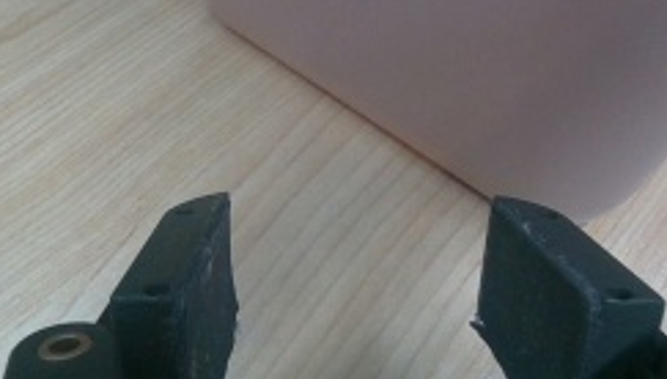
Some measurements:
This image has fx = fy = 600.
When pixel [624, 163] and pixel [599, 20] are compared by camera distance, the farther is pixel [624, 163].
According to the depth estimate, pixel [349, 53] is 161 mm from the camera.
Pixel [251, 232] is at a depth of 160 mm.
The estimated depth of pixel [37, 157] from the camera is 172 mm.
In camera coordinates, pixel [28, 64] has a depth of 191 mm.
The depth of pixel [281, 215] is 163 mm.
